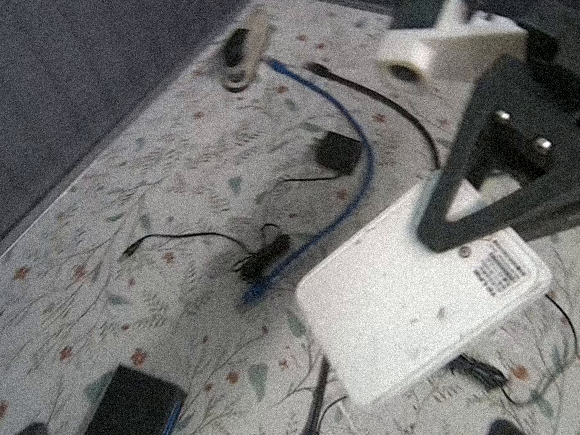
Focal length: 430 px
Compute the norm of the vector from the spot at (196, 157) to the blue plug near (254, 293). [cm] 21 centimeters
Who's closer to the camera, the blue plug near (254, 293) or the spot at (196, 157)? The blue plug near (254, 293)
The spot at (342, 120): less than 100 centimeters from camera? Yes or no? Yes
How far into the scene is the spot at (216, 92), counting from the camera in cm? 64 centimeters
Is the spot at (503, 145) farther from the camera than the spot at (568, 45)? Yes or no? Yes
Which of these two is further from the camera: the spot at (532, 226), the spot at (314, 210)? The spot at (314, 210)
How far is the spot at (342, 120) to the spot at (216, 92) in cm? 20 centimeters
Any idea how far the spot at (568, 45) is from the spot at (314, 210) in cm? 34 centimeters
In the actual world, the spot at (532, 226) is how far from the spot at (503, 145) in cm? 4 centimeters
